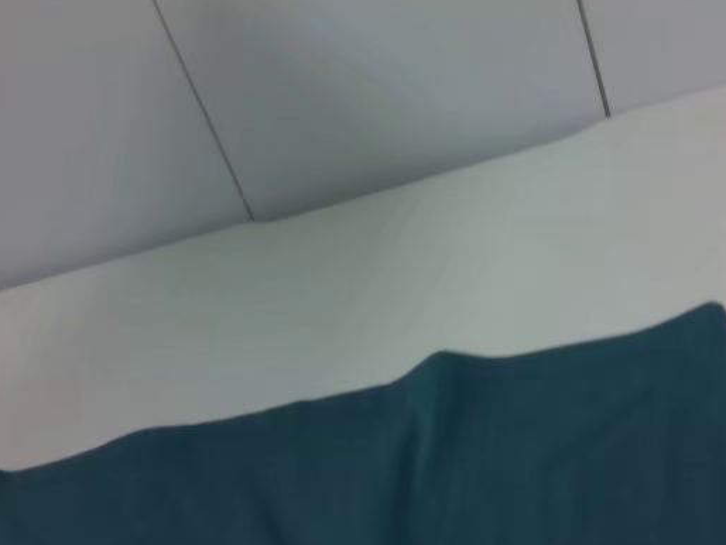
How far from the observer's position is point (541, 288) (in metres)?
0.60

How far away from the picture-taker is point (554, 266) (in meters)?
0.62

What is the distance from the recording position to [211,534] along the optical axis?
18.87 inches

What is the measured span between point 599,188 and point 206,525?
42.2cm

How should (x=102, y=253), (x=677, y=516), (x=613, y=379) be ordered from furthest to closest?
(x=102, y=253), (x=613, y=379), (x=677, y=516)

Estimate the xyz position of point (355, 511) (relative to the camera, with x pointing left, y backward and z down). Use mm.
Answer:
(4, -452, 126)

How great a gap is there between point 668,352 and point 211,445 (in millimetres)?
288

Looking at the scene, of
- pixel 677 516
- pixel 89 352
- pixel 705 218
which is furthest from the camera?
pixel 89 352

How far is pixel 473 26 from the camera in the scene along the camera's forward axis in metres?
0.81

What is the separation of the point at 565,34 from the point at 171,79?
0.40 m

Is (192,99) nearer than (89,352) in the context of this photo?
No

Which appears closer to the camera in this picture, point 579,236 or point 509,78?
point 579,236

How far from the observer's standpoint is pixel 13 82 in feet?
3.07

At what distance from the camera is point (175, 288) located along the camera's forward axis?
0.87 m

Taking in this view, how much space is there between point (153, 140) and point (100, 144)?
6.4 centimetres

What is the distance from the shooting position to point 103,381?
28.62 inches

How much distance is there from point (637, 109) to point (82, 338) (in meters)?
0.58

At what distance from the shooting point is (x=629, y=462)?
1.363ft

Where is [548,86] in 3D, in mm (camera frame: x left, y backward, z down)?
(-177, -825, -177)

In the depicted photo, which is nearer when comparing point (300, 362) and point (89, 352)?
point (300, 362)

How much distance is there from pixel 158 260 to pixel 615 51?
1.740ft

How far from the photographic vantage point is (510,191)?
78.4 cm

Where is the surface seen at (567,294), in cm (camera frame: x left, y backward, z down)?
(-13.7, -57.8, 1.5)
